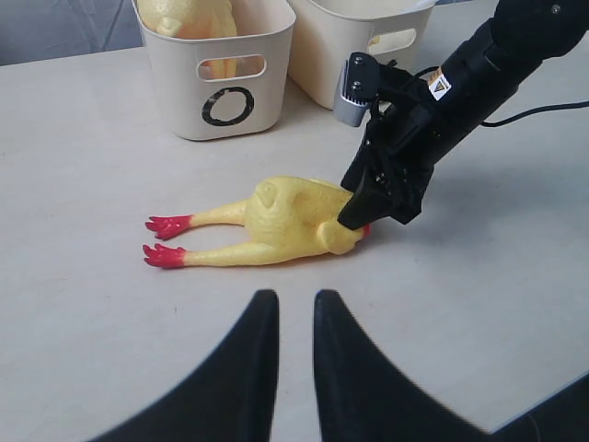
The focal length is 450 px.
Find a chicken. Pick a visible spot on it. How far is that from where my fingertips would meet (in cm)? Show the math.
Where the fingertips would meet: pixel (300, 321), depth ≈ 12.0 cm
Chicken: pixel (289, 215), depth ≈ 43.0 cm
Forward = object depth - fingertip depth = 43.0 - 12.0 = 31.0 cm
Right of the fingertips ≈ -0.6 cm
Down from the fingertips ≈ -1.7 cm
Straight-line distance = sqrt(forward^2 + right^2 + down^2) = sqrt(31.0^2 + (-0.6)^2 + (-1.7)^2) = 31.1 cm
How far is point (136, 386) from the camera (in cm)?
36.7
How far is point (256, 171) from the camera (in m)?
0.560
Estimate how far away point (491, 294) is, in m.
0.461
